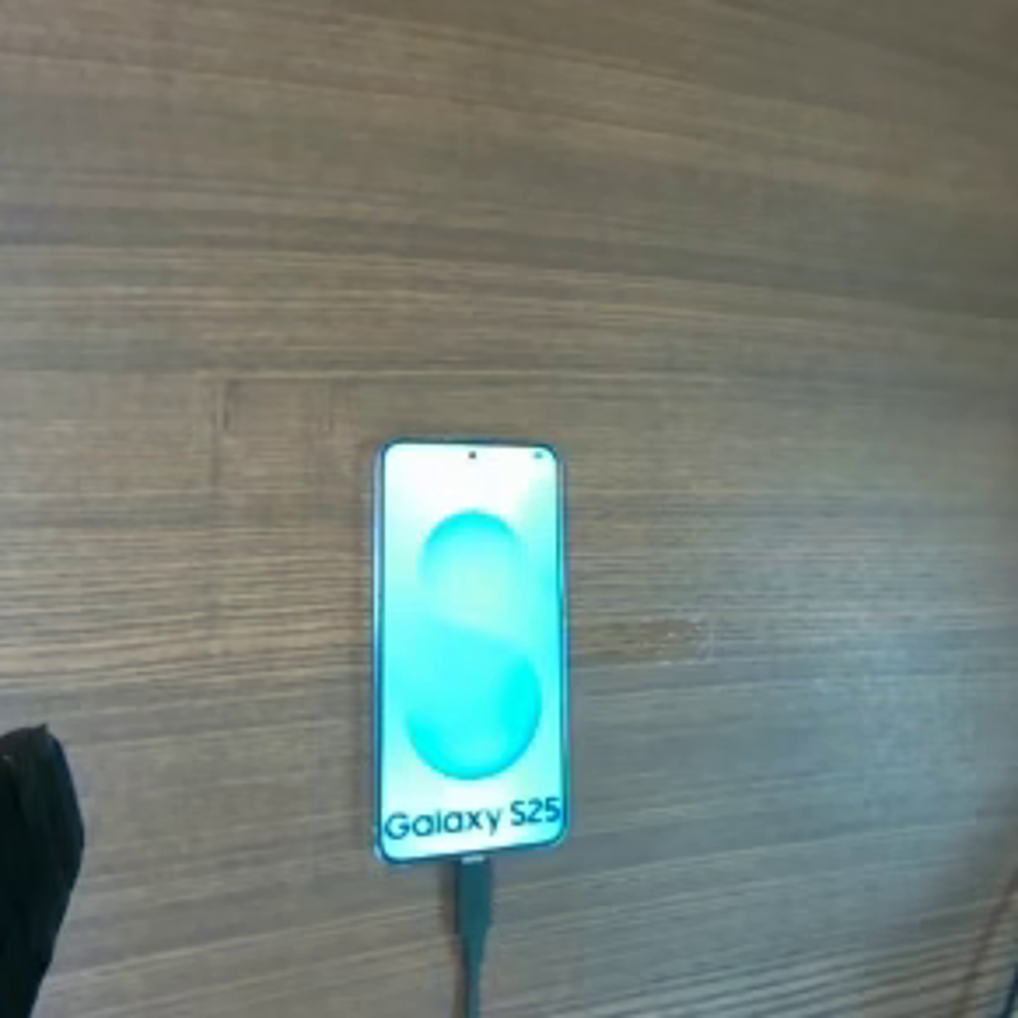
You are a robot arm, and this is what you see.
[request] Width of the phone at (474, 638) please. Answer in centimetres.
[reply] 6.9
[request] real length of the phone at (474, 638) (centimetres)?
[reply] 14.4
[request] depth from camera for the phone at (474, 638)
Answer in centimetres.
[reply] 40.8
